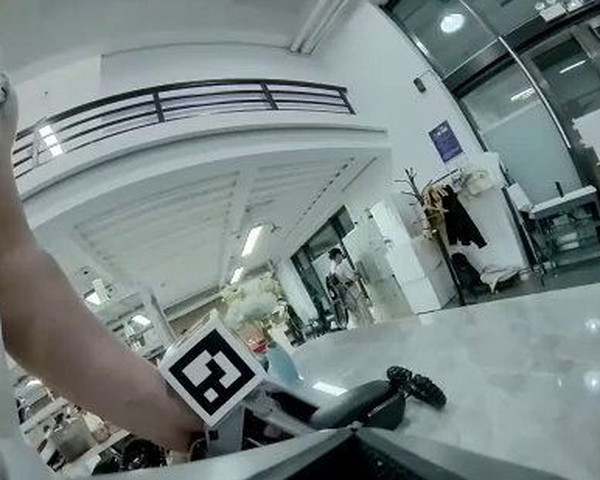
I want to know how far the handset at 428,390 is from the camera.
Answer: about 195 mm
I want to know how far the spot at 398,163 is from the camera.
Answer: about 2903 mm
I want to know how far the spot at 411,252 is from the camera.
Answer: about 2567 mm
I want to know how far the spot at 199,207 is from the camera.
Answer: about 2865 mm
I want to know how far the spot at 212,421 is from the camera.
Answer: about 163 mm
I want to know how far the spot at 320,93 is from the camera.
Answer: about 3094 mm
